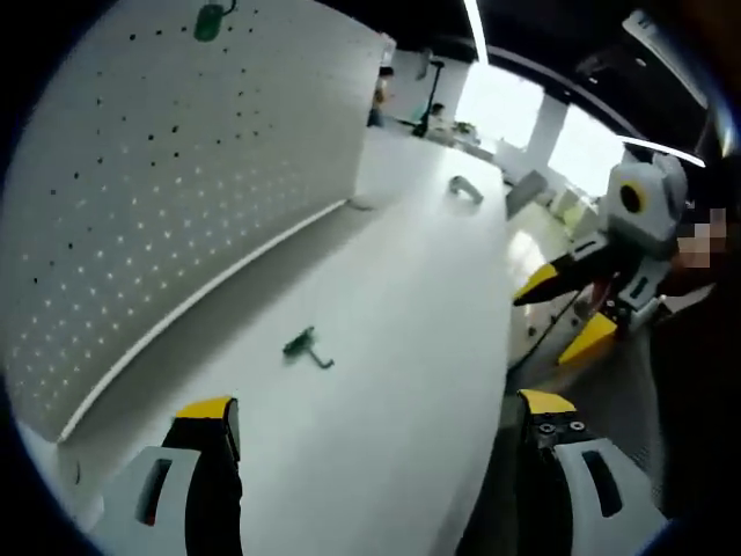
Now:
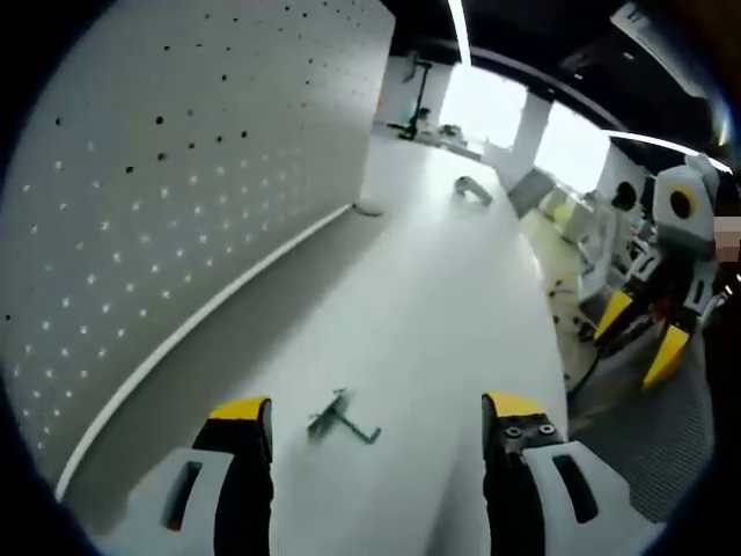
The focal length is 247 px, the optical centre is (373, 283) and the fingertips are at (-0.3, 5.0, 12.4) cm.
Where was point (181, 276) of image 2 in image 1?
[189, 262]
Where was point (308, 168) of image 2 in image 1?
[304, 168]
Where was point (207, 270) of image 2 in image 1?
[209, 258]
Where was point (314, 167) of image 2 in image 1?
[310, 166]
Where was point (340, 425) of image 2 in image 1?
[306, 354]
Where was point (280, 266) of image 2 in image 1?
[272, 256]
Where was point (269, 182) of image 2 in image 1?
[265, 180]
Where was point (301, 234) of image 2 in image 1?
[293, 228]
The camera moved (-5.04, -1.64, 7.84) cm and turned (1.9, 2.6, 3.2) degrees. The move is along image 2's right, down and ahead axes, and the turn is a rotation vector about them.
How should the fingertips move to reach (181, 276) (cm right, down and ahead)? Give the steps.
In image 1: (189, 262)
Lens distortion: too large to triangulate
Estimated depth ≈ 15.6 cm
Right of the camera ≈ -15.7 cm
Down from the camera ≈ -0.6 cm
From the fingertips = (right, down, depth) - fingertips = (-15.7, -0.6, 15.6) - (-0.3, 5.0, 12.4) = (-15.4, -5.6, 3.2) cm
Would closing now pinch that exact spot? no
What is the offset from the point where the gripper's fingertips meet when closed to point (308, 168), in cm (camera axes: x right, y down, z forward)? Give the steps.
In image 1: (304, 168)
Lens distortion: too large to triangulate
Estimated depth ≈ 26.5 cm
Right of the camera ≈ -7.8 cm
Down from the camera ≈ -13.7 cm
From the fingertips = (right, down, depth) - fingertips = (-7.8, -13.7, 26.5) - (-0.3, 5.0, 12.4) = (-7.5, -18.7, 14.1) cm
Would closing now pinch that exact spot? no
